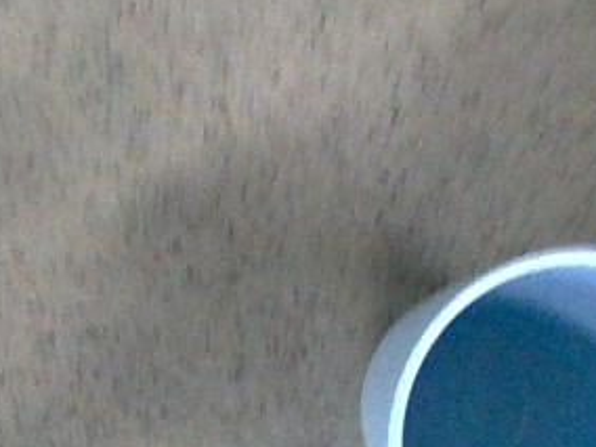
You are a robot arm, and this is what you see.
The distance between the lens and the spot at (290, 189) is 270 millimetres.
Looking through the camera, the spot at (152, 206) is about 266 millimetres away.
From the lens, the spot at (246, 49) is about 279 millimetres away.
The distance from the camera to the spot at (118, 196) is 266 millimetres.
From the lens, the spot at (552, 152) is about 276 millimetres away.
